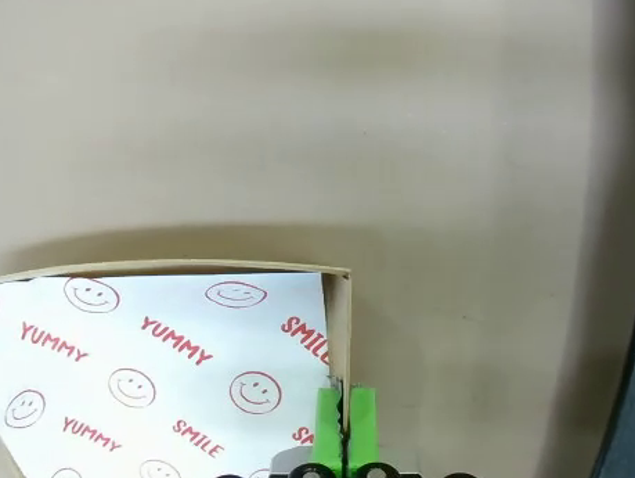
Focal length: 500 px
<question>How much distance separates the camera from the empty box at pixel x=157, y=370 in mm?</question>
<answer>147 mm</answer>
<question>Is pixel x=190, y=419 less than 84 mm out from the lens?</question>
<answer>no</answer>
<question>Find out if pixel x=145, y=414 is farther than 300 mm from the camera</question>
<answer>no</answer>
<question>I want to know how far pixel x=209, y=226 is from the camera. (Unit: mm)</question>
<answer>153 mm</answer>
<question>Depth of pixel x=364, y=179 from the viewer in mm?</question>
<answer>146 mm</answer>
